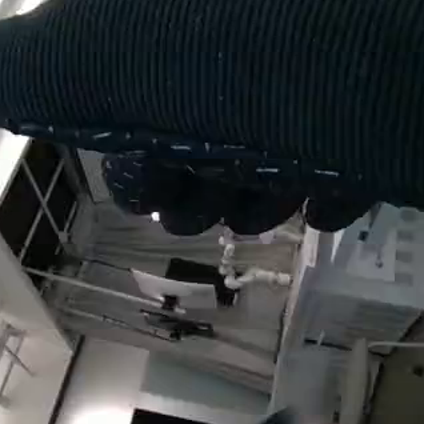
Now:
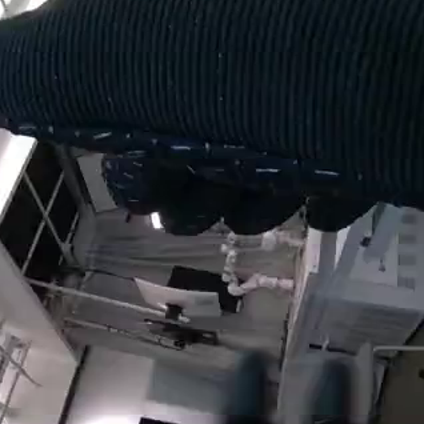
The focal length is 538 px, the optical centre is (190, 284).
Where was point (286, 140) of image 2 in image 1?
on the gripper
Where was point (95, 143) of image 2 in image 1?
on the gripper
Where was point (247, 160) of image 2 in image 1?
on the gripper
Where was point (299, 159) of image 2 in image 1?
on the gripper
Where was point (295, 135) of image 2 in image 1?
on the gripper
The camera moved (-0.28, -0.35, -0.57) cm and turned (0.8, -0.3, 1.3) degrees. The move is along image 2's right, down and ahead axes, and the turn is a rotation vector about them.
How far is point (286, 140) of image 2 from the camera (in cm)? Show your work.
In image 1: it moves with the camera, so can't triangulate
Estimated depth ~ 7.3 cm
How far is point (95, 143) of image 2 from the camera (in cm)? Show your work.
In image 1: it moves with the camera, so can't triangulate
Estimated depth ~ 8.5 cm
